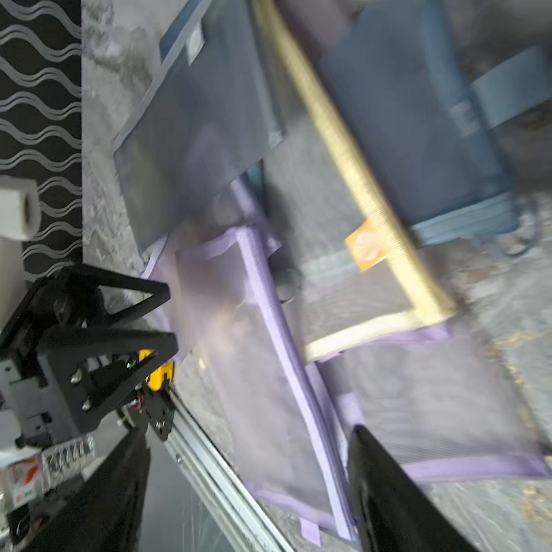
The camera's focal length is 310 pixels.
**Question:** Along the approach vector, what's the offset from the TCP to the orange label?
**Answer:** 0.11m

**Question:** Is the orange label positioned to the left or right of the gripper in this frame?
**Answer:** right

